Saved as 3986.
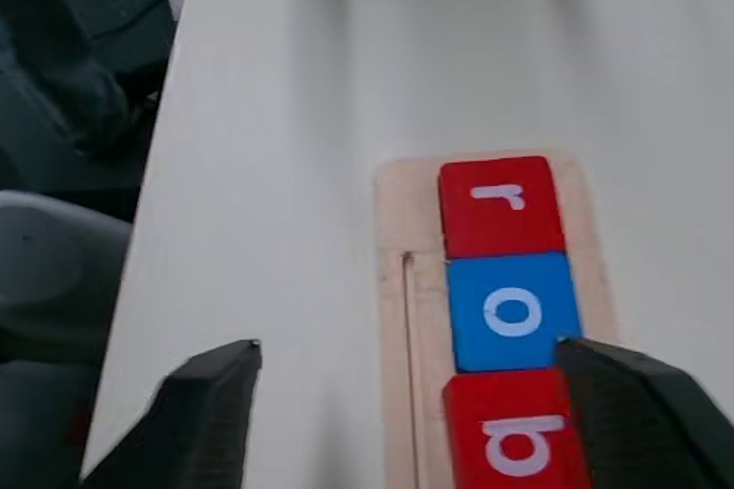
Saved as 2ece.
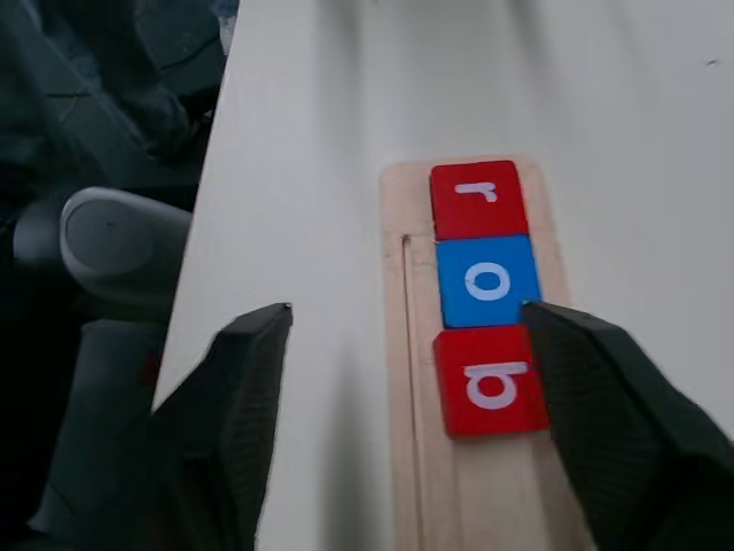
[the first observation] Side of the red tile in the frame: right.
